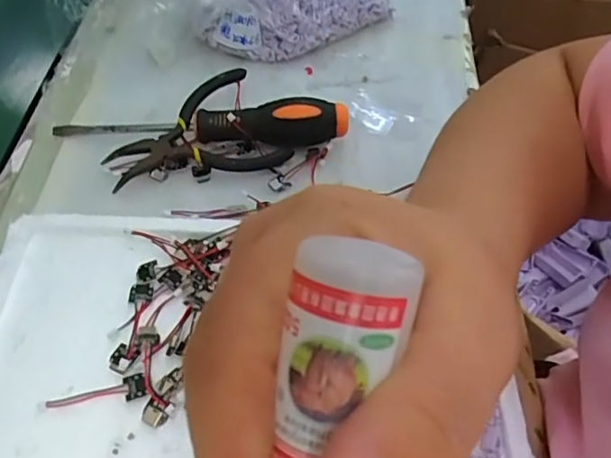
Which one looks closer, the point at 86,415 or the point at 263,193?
the point at 86,415

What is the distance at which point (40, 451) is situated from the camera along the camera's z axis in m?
0.250

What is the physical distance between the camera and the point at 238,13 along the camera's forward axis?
41.9 centimetres

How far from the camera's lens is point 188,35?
1.432 feet

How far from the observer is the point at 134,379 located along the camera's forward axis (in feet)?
0.874

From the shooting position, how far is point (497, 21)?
1.036 meters

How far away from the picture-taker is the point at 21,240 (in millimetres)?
310

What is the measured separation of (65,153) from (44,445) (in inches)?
7.80

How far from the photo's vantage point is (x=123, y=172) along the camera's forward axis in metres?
0.362

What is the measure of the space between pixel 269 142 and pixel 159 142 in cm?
7.3

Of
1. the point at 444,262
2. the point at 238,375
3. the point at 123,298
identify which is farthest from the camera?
the point at 123,298

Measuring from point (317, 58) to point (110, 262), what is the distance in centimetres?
24.1

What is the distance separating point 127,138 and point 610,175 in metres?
0.293

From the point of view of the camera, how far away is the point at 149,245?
1.035 ft

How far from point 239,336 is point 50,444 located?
0.645 feet

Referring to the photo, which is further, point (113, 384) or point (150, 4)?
point (150, 4)

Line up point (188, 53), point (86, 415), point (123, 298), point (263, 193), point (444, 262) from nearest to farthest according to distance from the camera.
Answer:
point (444, 262) → point (86, 415) → point (123, 298) → point (263, 193) → point (188, 53)

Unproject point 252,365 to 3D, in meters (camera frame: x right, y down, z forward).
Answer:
(-0.010, 0.025, 0.101)

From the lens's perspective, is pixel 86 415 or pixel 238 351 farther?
pixel 86 415

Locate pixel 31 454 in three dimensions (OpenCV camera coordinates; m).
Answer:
(-0.124, 0.102, 0.248)

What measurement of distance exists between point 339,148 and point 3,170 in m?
0.229

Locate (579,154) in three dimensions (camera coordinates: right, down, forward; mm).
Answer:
(132, -36, 266)

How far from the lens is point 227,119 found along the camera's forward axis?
0.371 meters
